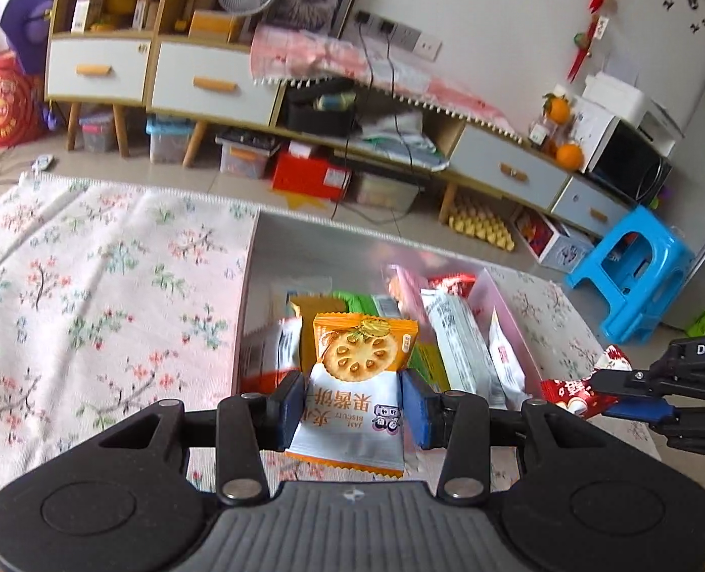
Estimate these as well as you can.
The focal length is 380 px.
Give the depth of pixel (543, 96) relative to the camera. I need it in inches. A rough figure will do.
Around 47 in.

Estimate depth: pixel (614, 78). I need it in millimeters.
I'd estimate 976 mm.

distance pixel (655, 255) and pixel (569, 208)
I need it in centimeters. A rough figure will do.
Roughly 39 cm in a straight line.

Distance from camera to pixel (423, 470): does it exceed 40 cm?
no

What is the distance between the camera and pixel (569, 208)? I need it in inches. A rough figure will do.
49 in or so.

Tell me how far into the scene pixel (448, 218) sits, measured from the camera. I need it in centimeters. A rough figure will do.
131 cm or so.

